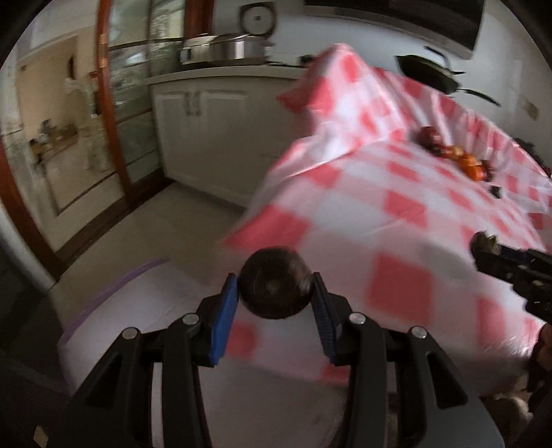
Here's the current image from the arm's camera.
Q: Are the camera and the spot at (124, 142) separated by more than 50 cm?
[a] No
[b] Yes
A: b
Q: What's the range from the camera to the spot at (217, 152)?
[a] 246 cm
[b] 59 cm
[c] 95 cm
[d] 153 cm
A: c
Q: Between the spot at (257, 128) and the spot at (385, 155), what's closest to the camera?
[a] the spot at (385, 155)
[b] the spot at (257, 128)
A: a
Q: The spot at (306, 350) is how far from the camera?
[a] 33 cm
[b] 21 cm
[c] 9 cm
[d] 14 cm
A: d
